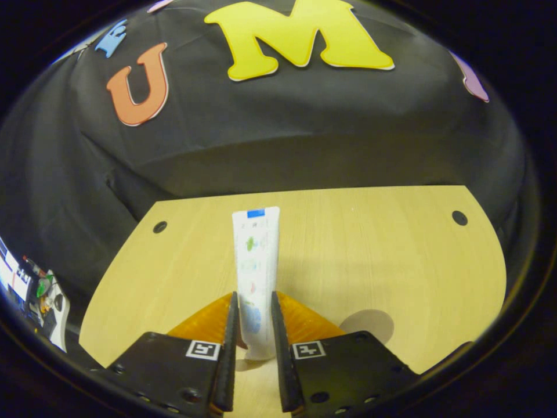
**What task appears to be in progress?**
Gripping or handling a white tube

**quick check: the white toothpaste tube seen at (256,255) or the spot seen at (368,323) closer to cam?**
white toothpaste tube

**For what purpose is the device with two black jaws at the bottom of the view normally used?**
Grasping and holding objects

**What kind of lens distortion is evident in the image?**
Wide-angle fisheye distortion

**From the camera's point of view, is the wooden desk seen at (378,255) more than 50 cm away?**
No

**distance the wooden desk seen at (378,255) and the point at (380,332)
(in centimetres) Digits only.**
16.6

